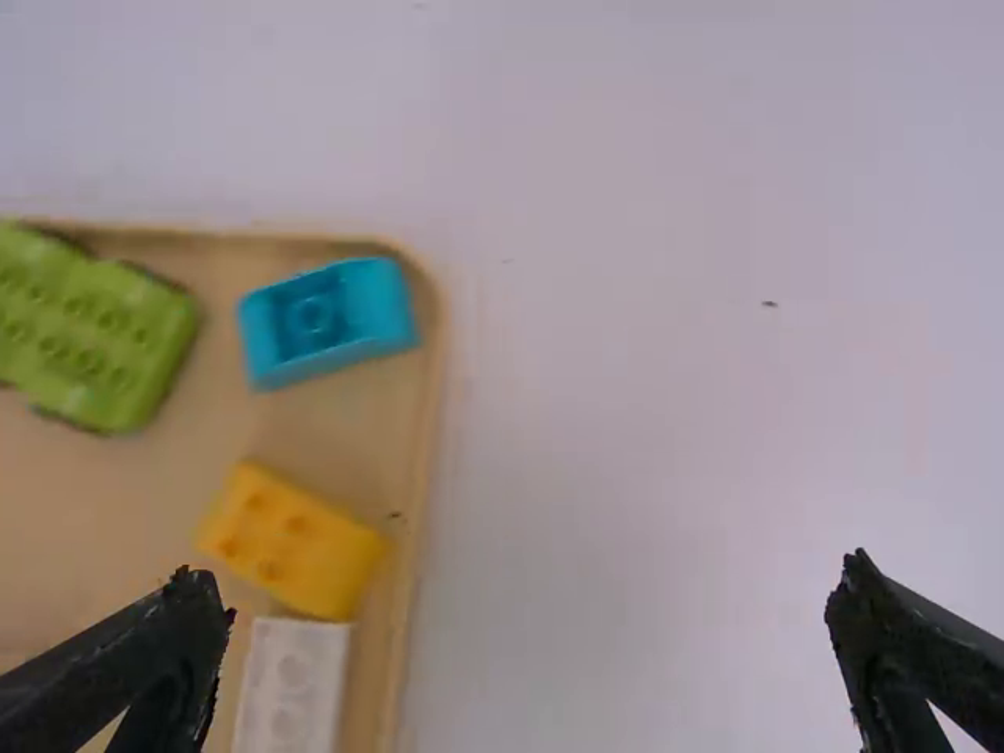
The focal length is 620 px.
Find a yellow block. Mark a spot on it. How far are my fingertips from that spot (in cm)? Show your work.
Where the fingertips would meet: pixel (518, 604), depth ≈ 9.5 cm
Yellow block: pixel (270, 529), depth ≈ 20.5 cm
Ahead = object depth − fingertip depth = 20.5 − 9.5 = 11.0 cm
Right of the fingertips ≈ -8.3 cm
Down from the fingertips ≈ 1.5 cm
Total distance = √(ahead² + right² + down²) = √(11.0² + (-8.3)² + 1.5²) = 13.9 cm
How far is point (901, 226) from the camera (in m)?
0.226
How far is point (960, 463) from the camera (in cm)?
20.7
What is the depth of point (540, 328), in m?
0.230
